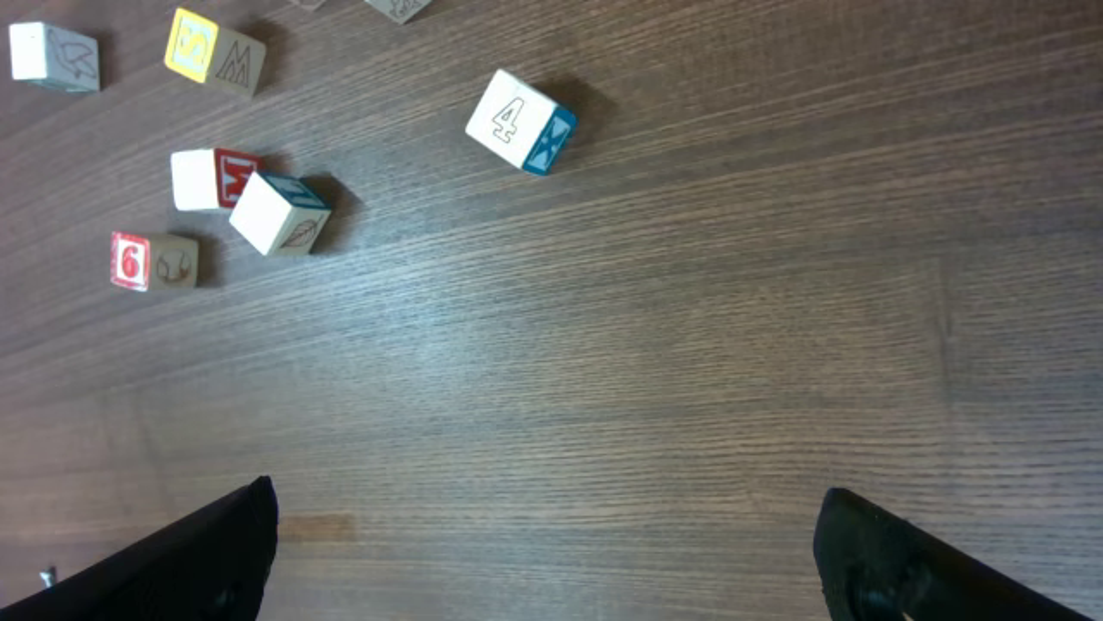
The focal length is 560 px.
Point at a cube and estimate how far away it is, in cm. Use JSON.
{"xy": [281, 214], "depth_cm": 26.9}
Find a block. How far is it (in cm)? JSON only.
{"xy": [155, 259], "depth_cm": 30.5}
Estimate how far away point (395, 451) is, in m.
0.297
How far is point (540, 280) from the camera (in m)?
0.262
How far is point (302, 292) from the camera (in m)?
0.307
